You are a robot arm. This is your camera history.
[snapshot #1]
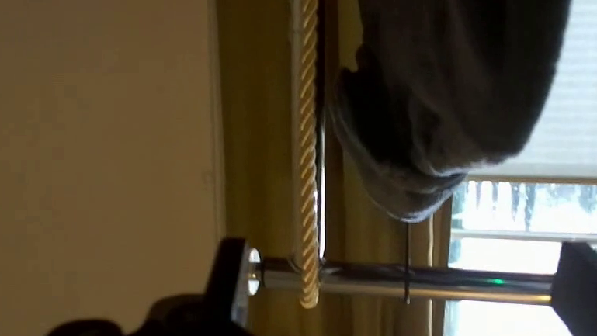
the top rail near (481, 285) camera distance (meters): 0.39
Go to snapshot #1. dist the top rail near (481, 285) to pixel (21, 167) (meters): 1.33
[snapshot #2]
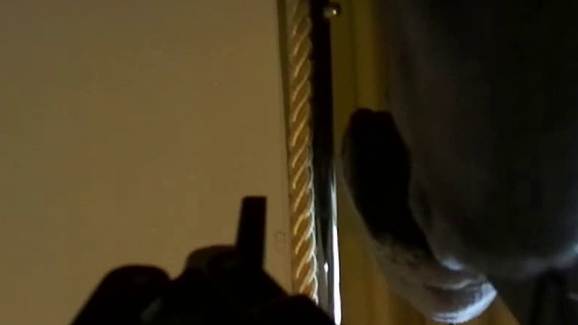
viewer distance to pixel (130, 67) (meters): 1.18
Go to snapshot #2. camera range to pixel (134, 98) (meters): 1.19
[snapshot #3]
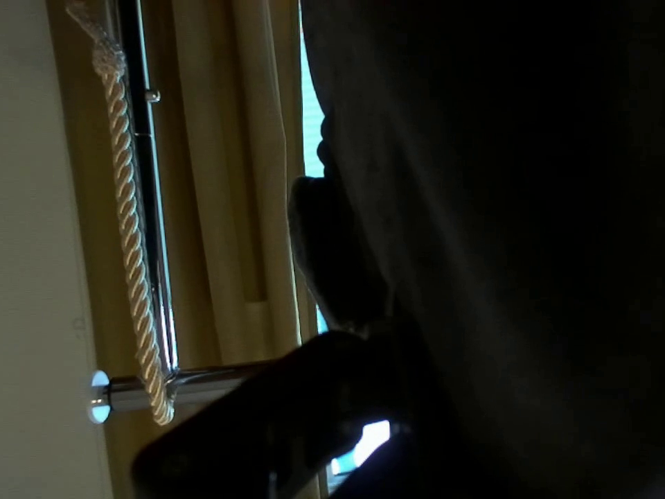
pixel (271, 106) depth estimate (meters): 1.07
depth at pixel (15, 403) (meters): 1.19
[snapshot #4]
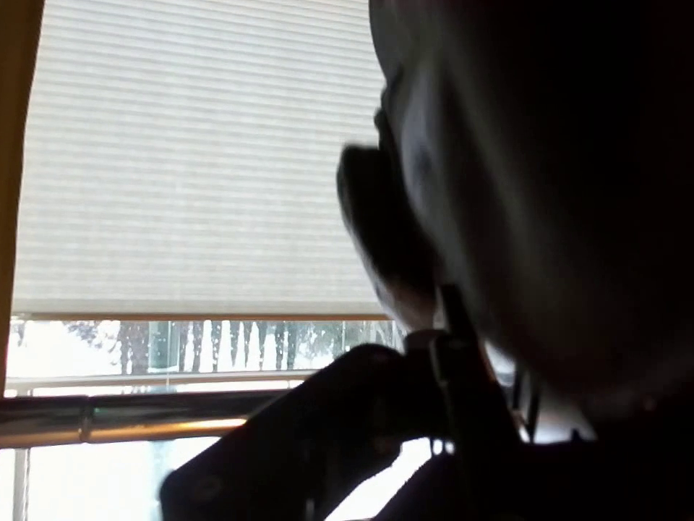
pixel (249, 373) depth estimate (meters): 1.17
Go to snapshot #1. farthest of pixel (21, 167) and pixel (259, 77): pixel (21, 167)
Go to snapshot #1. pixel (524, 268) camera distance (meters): 1.26
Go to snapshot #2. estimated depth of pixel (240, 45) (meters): 1.24
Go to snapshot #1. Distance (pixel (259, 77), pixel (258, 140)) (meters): 0.13
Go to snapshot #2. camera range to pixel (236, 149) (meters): 1.27
